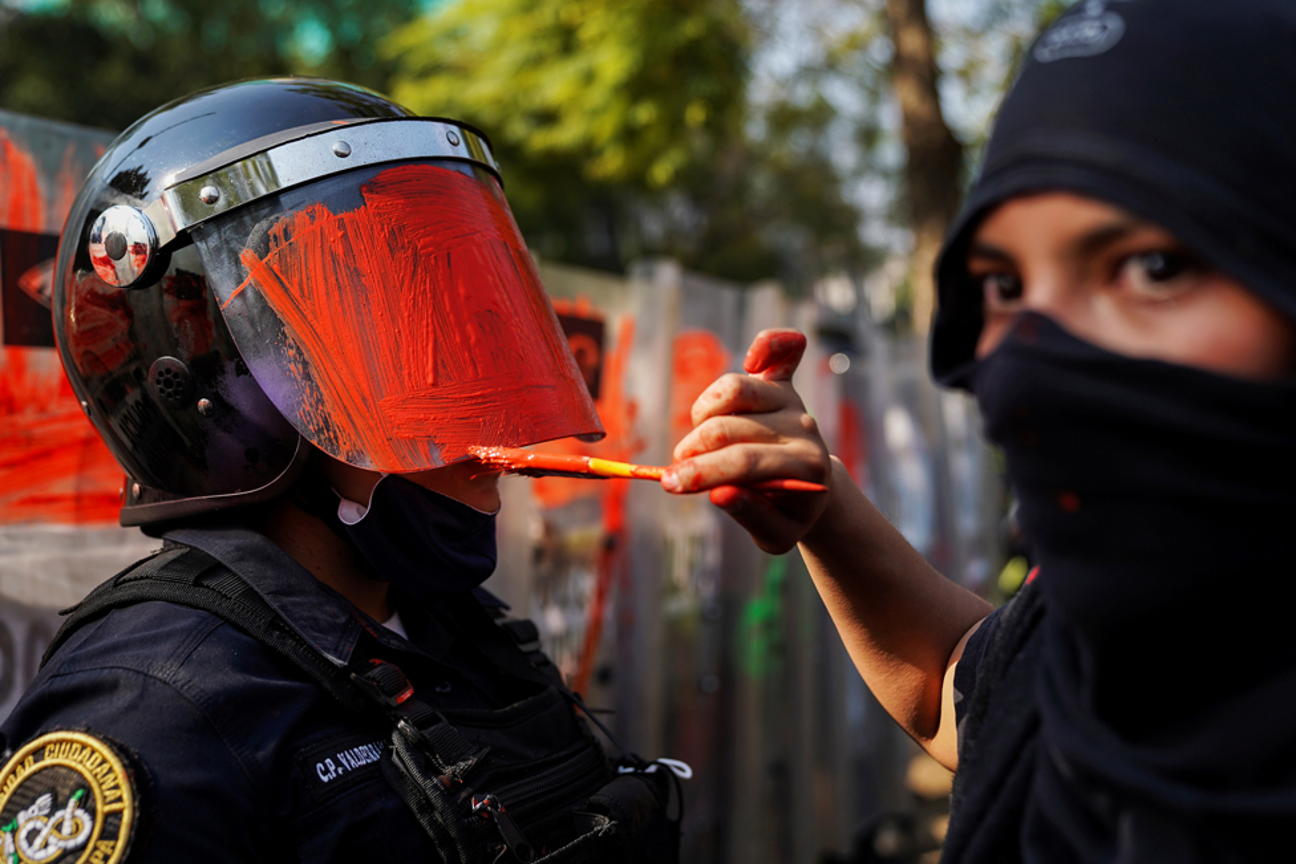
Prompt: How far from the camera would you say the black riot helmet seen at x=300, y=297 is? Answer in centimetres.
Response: 88.7 cm

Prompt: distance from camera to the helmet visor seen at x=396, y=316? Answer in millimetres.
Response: 895 mm

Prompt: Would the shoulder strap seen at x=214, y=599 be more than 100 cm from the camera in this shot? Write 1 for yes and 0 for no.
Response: 0

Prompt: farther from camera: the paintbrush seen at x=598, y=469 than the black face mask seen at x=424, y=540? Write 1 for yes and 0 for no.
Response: 0

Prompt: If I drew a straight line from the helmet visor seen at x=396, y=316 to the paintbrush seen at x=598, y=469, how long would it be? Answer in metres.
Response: 0.209 m

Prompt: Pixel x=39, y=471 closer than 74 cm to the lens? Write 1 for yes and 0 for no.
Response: 0

